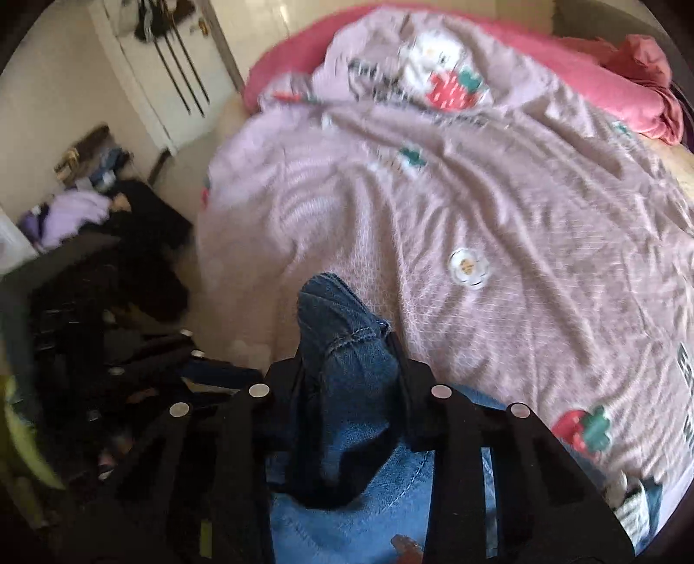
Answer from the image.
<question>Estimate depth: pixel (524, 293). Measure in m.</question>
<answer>0.158</answer>
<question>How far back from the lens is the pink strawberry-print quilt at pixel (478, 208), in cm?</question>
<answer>20.4</answer>
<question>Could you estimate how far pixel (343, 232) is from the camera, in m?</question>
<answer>0.208</answer>
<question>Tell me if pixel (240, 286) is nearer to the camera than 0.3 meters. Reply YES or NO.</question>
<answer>YES</answer>
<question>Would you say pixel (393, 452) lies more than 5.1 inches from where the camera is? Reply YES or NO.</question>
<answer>NO</answer>
